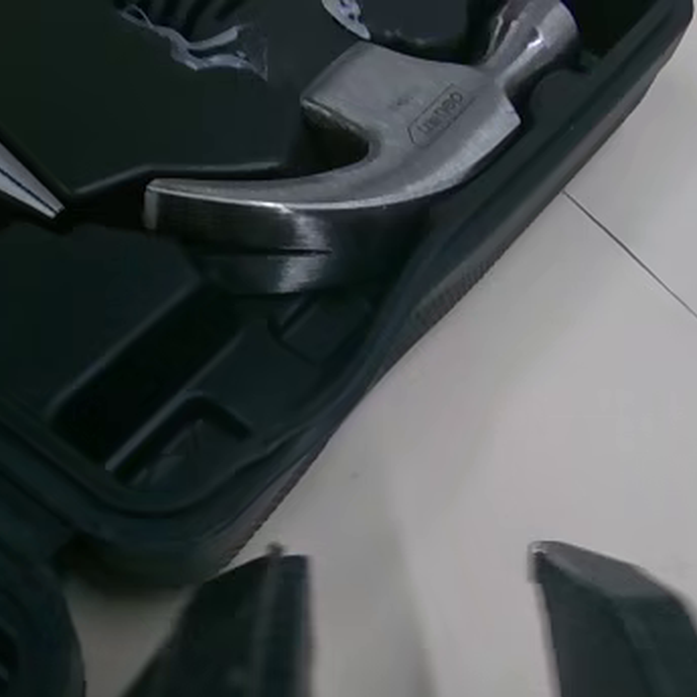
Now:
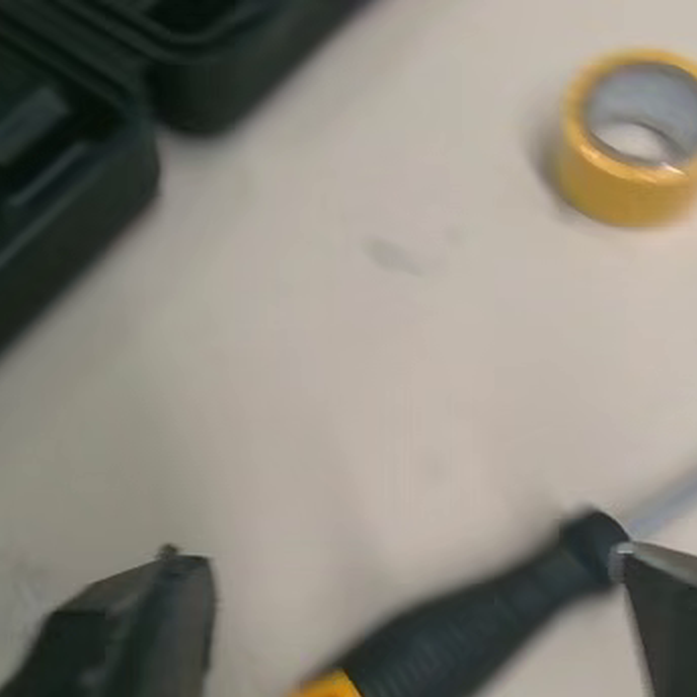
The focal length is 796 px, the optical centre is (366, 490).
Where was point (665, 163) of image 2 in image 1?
out of view
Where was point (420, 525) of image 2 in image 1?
out of view
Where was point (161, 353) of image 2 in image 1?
out of view
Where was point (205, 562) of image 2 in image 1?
on the gripper
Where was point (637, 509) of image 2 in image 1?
out of view
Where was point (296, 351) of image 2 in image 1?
out of view
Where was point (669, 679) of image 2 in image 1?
on the gripper
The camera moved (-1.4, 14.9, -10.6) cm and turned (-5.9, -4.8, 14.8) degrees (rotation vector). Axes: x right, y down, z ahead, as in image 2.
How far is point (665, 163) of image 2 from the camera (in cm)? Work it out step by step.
In image 1: out of view, so can't triangulate
Depth ~ 20.6 cm
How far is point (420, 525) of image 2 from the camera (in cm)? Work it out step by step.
In image 1: out of view, so can't triangulate
Depth ~ 19.1 cm
